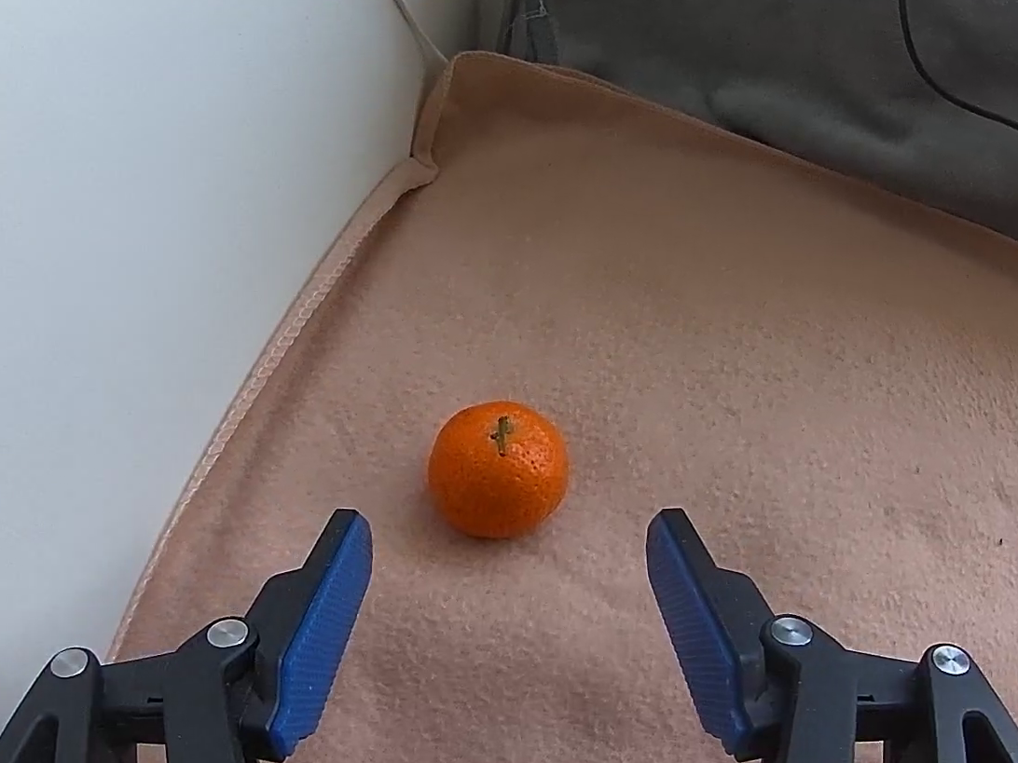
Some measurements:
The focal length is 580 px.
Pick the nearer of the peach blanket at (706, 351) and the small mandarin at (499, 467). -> the small mandarin
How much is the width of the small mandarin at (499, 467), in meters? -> ~0.04 m
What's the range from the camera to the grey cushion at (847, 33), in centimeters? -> ~22 cm
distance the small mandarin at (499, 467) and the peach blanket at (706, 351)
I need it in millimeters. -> ~101 mm
